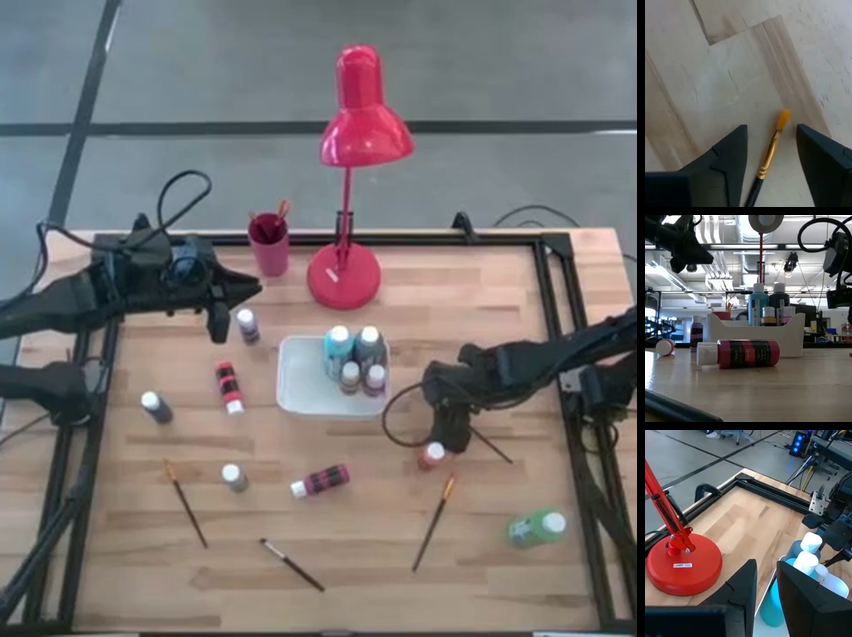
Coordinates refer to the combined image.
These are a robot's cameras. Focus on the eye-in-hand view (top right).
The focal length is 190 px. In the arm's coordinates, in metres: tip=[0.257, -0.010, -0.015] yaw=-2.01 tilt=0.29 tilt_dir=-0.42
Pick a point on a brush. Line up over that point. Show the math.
Brush: pixel (771, 148)
Spot straight below the gripper: (776, 133)
Error right in the picture ≈ -0.003 m
Error up in the picture ≈ -0.008 m
Picture right, in the arm's axes = (cos(yaw), sin(yaw)) = (cos(-2.01), sin(-2.01)) = (-0.425, -0.905)
Picture up, in the arm's axes = (-sin(yaw), cos(yaw)) = (0.905, -0.425)
Move = error right * picture right + error up * picture up = -0.003 * (-0.425, -0.905) + (-0.008) * (0.905, -0.425) = (-0.006, 0.006) m
Goal = tip + move = (0.257, -0.010) + (-0.006, 0.006) = (0.251, -0.004) m
Length of the move = sqrt((-0.006)^2 + 0.006^2) = 0.008 m
Lined up already (within 0.02 m)? 0.008 < 0.02, so yes
